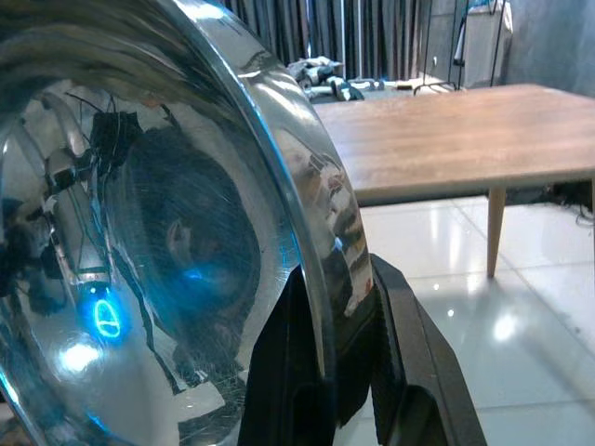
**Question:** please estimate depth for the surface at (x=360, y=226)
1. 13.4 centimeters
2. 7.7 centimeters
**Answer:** 2.

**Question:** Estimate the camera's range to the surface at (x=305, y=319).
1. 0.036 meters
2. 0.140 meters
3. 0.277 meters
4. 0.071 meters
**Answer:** 4.

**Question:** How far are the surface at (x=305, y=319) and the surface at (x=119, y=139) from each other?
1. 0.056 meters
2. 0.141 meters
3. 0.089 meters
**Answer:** 3.

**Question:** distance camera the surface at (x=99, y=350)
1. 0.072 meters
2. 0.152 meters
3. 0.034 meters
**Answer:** 2.

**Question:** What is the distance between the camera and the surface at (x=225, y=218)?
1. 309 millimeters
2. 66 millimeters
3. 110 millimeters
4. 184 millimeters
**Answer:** 3.

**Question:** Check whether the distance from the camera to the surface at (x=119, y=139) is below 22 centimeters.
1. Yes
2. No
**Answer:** 1.

